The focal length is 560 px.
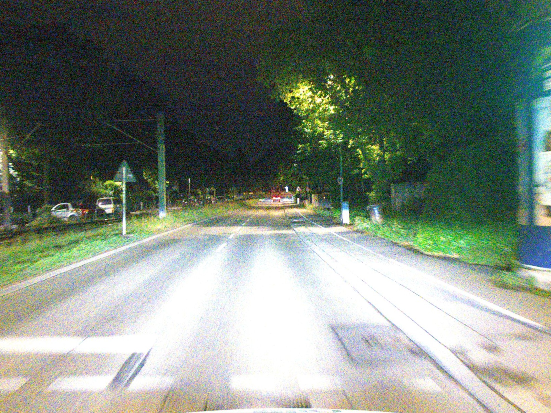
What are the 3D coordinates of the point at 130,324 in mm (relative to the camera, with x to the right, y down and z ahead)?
(-1785, 1390, 6842)

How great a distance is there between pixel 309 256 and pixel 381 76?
38.0 feet

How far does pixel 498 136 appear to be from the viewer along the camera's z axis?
39.6 feet

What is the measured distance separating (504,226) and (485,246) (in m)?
0.58

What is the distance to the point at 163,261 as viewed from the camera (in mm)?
13680

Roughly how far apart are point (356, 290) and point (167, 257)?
671cm

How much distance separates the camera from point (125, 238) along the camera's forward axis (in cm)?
1904

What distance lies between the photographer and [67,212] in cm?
4311

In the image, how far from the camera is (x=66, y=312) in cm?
749

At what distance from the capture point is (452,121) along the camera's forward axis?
992 inches

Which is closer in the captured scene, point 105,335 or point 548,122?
point 105,335

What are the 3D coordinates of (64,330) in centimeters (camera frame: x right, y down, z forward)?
(-247, 138, 649)

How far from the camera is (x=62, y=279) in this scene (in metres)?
10.4

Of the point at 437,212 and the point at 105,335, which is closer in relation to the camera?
the point at 105,335

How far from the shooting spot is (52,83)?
35251 mm

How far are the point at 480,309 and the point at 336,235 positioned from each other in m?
14.0

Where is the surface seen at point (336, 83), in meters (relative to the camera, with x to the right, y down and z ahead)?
(2.65, -5.08, 24.16)

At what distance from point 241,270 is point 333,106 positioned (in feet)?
62.3

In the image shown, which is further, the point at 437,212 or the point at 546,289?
the point at 437,212

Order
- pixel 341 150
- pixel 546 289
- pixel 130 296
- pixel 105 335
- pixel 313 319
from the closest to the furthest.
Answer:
pixel 105 335, pixel 313 319, pixel 546 289, pixel 130 296, pixel 341 150

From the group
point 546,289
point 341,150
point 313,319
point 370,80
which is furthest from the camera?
point 341,150

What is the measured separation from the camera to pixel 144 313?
7.47 m

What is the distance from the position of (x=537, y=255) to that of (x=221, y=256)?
26.9ft
